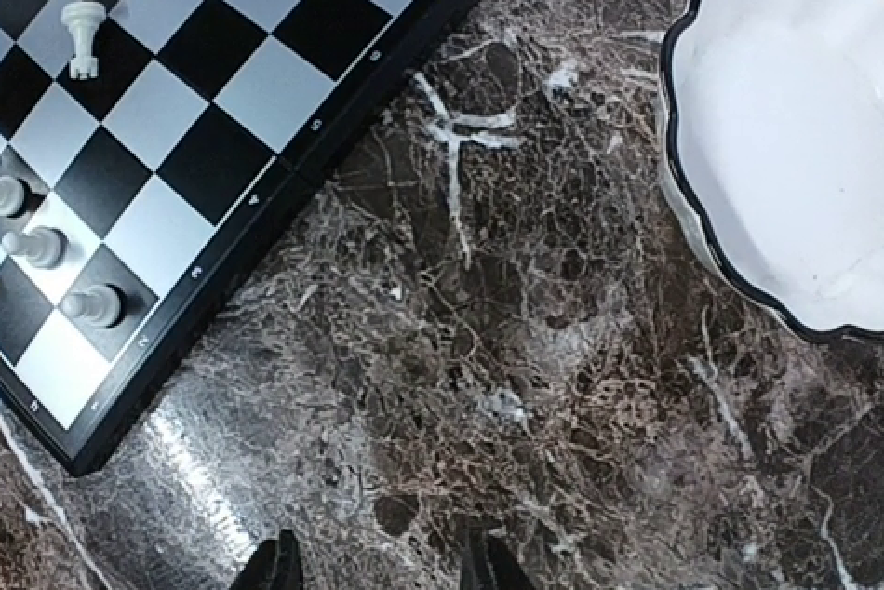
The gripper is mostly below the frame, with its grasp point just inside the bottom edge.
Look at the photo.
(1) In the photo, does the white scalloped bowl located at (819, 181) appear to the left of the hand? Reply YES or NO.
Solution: NO
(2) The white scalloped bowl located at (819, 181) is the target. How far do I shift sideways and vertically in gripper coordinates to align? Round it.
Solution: You'd move 0.17 meters right and 0.02 meters up.
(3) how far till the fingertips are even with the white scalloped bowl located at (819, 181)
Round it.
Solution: Around 0.13 meters forward.
